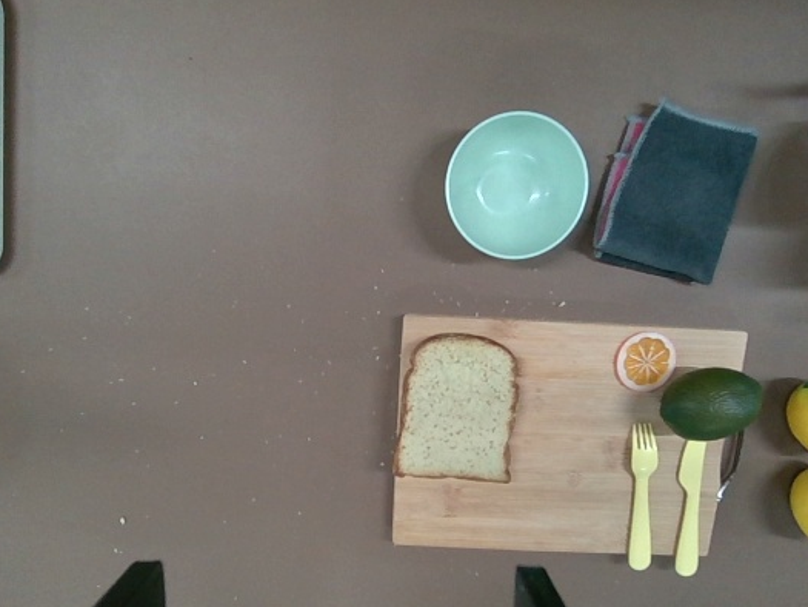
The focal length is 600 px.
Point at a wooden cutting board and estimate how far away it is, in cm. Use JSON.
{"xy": [562, 499], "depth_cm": 59.8}
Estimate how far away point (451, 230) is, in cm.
55.6
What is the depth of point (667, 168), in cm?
52.6
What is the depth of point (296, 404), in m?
0.594
